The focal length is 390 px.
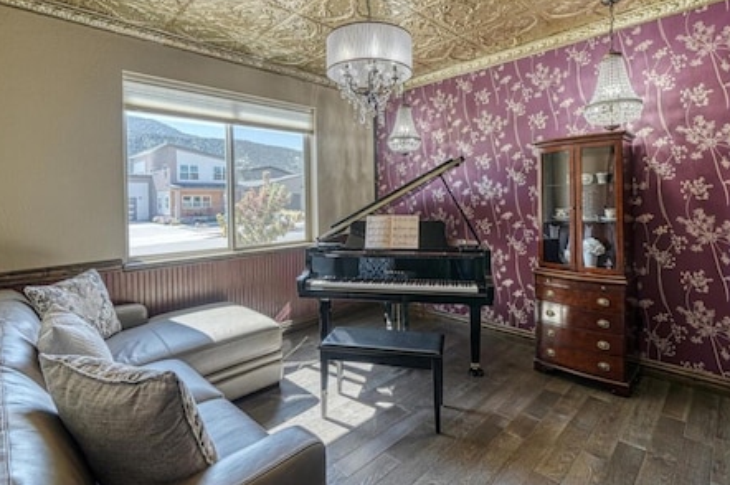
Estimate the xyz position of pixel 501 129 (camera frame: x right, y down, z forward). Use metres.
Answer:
(1.34, -1.12, 3.63)

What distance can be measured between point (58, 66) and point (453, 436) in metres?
3.62

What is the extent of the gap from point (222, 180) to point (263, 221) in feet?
1.93

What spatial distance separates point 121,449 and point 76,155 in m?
2.57

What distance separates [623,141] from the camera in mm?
2645

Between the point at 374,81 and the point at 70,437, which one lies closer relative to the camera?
the point at 70,437

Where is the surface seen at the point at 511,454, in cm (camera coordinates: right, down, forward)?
(80, 112, 219)

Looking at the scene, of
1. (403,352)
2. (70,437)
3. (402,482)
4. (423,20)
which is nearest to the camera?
(70,437)

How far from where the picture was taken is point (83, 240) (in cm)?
295

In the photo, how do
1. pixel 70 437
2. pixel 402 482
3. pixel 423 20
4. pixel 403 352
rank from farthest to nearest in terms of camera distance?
pixel 423 20 → pixel 403 352 → pixel 402 482 → pixel 70 437

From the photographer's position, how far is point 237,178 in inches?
148

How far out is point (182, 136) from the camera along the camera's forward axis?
11.2ft

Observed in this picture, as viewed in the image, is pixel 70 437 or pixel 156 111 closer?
pixel 70 437

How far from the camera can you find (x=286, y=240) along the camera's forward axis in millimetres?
4195

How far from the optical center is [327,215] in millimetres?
4408

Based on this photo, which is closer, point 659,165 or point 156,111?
point 659,165

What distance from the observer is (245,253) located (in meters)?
3.81

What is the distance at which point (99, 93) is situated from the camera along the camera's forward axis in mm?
2899

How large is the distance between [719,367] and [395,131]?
304 cm

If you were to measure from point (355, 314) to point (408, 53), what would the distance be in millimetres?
3096

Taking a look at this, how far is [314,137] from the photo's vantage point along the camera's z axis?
4224 mm

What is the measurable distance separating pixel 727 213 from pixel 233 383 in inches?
138

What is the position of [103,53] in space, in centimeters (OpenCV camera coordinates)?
(-200, -146, 288)
